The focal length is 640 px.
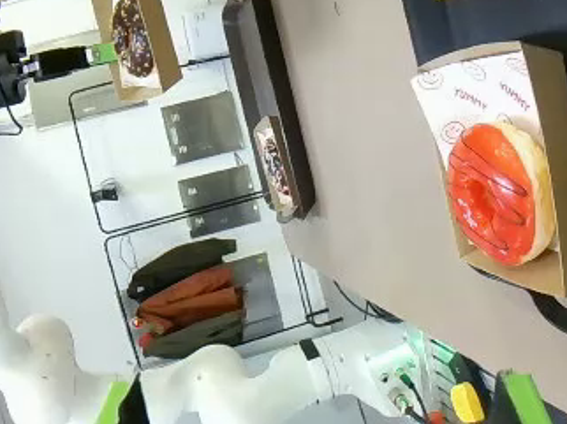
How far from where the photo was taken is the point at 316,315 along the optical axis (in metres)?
4.71

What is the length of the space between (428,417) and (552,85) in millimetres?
821

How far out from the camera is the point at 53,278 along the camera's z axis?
4.36 m

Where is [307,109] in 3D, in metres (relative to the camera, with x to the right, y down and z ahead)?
(0.032, -0.140, 0.866)

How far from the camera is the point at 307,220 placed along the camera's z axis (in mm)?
1027

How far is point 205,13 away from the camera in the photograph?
4.43m

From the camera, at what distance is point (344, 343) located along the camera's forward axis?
110.1 cm

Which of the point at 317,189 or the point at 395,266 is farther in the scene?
the point at 317,189

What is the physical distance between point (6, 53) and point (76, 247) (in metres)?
3.89

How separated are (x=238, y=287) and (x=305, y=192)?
3.69 m

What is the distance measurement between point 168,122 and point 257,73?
347.0cm

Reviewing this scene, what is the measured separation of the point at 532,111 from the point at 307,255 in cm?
76.5

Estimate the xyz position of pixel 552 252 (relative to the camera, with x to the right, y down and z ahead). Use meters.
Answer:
(0.165, 0.025, 0.369)

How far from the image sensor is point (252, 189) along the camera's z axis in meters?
4.61

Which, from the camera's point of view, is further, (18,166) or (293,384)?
(18,166)

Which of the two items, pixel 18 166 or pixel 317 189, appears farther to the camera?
pixel 18 166

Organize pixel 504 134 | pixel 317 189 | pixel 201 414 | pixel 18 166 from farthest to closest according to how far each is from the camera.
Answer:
pixel 18 166 > pixel 201 414 > pixel 317 189 > pixel 504 134

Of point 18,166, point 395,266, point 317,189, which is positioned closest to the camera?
point 395,266

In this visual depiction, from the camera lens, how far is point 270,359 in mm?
1129

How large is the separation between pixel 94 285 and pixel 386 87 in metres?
4.14

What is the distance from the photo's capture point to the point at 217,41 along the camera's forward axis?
4.46 metres

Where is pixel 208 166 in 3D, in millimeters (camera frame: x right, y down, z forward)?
(-535, -326, 4536)

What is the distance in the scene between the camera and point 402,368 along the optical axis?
1.07m
